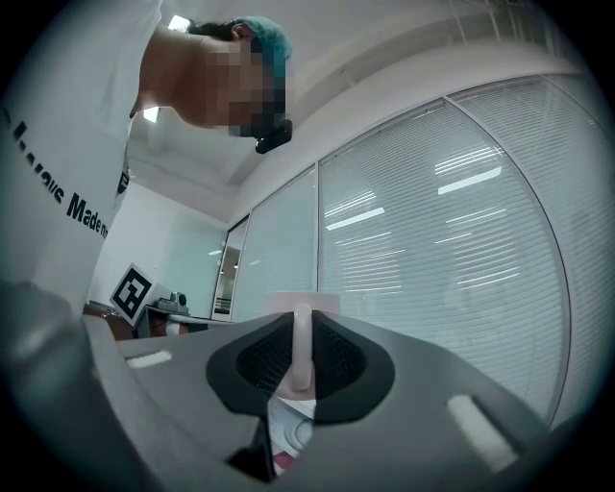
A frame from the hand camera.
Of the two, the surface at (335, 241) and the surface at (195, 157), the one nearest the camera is the surface at (335, 241).
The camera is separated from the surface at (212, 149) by 7.4 feet.
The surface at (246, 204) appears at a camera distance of 7.7 feet.
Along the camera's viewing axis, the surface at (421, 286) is 1.6 feet out.
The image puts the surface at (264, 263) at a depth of 4.4 feet.
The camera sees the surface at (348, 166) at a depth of 3.3 feet.
